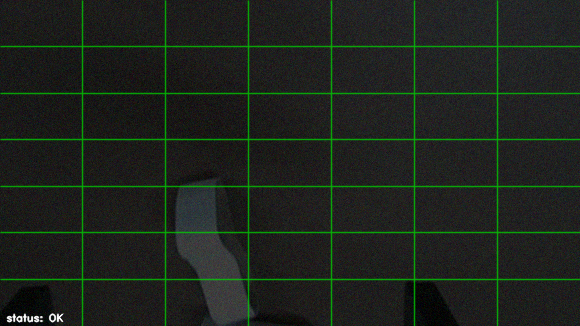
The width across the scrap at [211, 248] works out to 25 mm.
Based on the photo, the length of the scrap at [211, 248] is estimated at 65 mm.
